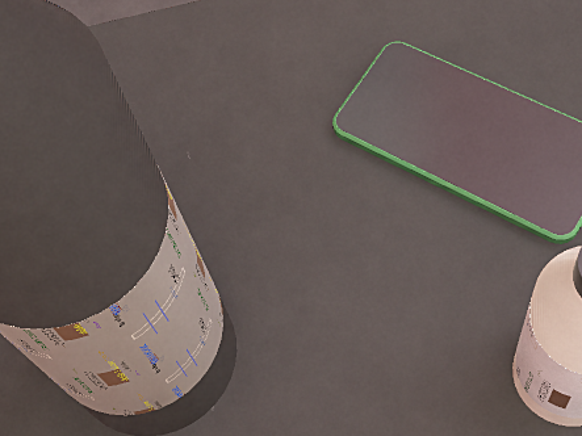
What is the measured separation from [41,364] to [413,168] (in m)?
0.232

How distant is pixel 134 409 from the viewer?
0.439 meters

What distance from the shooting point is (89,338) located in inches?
14.15

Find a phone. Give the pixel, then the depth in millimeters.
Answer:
(478,141), 529 millimeters

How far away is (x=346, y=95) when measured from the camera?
563 mm

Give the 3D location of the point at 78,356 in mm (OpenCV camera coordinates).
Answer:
(-83, 54, 373)

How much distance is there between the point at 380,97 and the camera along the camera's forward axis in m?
0.549

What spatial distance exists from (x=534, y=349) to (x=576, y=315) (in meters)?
0.043

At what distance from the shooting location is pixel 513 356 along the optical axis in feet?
1.574

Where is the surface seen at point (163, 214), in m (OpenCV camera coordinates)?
(-0.047, -0.001, 0.354)

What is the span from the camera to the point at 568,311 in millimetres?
376

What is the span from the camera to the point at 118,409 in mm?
438

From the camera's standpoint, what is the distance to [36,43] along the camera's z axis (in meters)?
0.272
